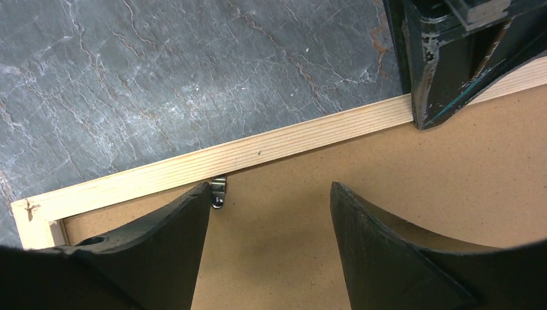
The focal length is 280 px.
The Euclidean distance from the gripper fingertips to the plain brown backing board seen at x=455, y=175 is 0.110 meters.
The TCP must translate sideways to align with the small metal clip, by 0.028 meters left.
